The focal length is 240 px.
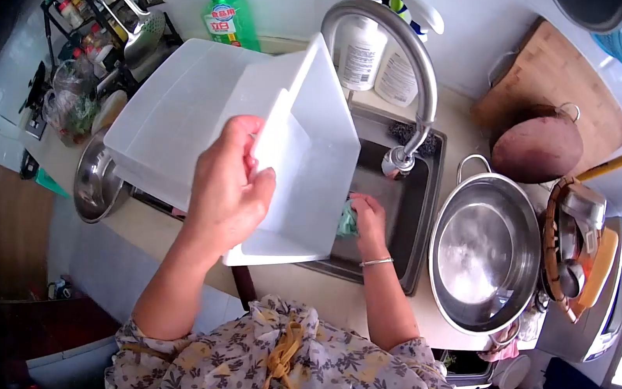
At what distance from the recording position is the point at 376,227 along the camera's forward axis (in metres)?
0.403

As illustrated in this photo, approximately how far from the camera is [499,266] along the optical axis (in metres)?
0.390

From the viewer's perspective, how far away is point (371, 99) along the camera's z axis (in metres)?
0.519

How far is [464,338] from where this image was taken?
0.399 meters

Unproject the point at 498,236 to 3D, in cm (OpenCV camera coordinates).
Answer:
(42.1, 9.0, 41.1)

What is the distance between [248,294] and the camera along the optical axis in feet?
1.275

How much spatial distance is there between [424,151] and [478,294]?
353 mm

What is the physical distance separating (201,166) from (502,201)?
1.767ft

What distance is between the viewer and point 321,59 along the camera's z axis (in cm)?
26.5

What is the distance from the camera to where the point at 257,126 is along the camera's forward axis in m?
0.212

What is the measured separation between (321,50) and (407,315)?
1.332 ft

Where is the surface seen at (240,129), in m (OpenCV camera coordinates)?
(-0.060, -0.055, 0.192)

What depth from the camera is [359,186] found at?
0.682 metres

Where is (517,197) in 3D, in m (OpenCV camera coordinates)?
(0.445, 0.000, 0.375)

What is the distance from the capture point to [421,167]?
69.0 cm

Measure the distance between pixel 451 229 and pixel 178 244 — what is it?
1.561 ft

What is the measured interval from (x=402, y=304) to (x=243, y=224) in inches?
11.74
